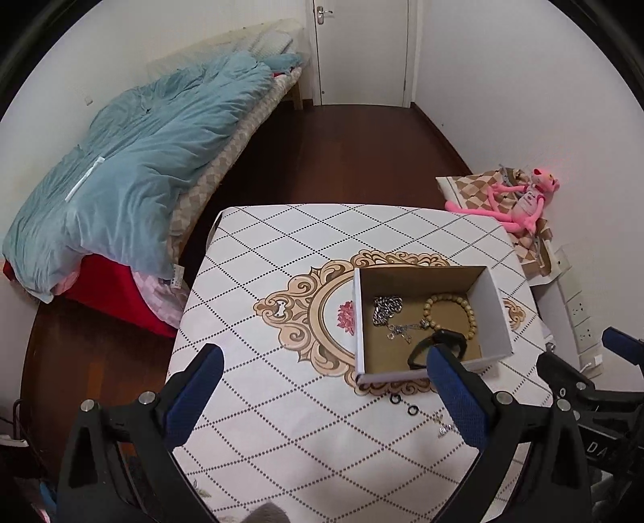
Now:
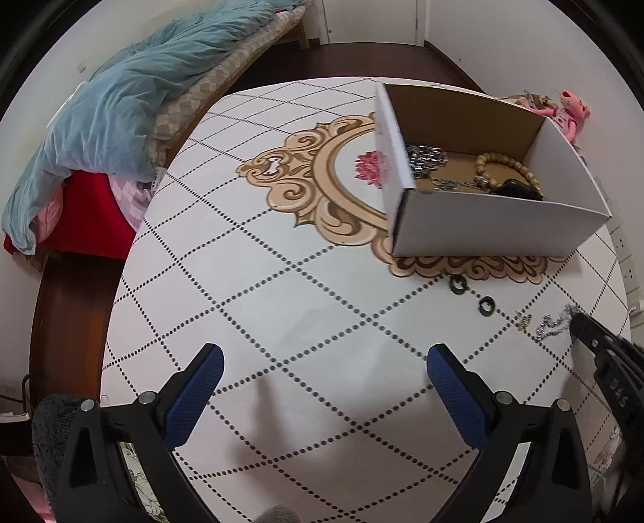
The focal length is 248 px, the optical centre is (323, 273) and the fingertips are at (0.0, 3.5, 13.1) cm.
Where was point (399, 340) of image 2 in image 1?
[358, 430]
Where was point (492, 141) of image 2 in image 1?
[440, 285]
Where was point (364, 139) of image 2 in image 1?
[345, 288]
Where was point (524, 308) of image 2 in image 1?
[439, 410]
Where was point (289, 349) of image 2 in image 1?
[297, 433]
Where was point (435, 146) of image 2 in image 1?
[395, 296]
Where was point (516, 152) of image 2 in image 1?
[460, 289]
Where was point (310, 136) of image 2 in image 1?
[306, 283]
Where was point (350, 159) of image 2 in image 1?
[334, 308]
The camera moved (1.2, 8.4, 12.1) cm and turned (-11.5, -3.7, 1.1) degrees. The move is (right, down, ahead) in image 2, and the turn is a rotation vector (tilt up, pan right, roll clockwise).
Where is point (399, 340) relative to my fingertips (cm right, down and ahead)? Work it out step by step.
Match in image 1: (358, 430)
Lens distortion: too large to triangulate
Depth by eye ≈ 14.3 cm
Right of the camera ≈ 4.6 cm
Down from the camera ≈ 4.2 cm
From the fingertips = (right, down, depth) − fingertips = (4.6, 4.2, 14.3) − (0.0, 3.5, 13.1) = (4.6, 0.7, 1.2) cm
If I closed now, would that point be between the fingertips? maybe
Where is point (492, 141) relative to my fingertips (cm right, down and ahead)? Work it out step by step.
Match in image 1: (440, 285)
Lens distortion: too large to triangulate
Depth by eye ≈ 17.3 cm
Right of the camera ≈ 16.4 cm
Down from the camera ≈ -12.8 cm
From the fingertips = (right, down, depth) − fingertips = (16.4, -12.8, 17.3) − (0.0, 3.5, 13.1) = (16.4, -16.3, 4.2) cm
If I closed now, would that point be between the fingertips? no
